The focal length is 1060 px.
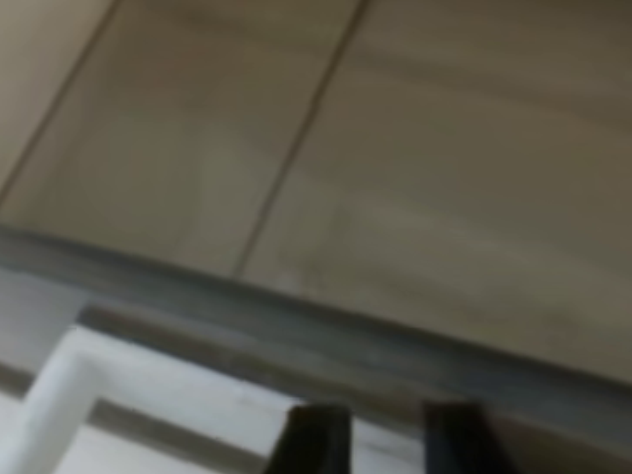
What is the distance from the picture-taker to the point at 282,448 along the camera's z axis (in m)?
0.105

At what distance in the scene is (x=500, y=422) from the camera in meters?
0.108

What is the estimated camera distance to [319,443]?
4.18 inches

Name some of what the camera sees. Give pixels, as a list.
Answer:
- handle (61, 417)

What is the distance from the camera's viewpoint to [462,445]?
0.104 m
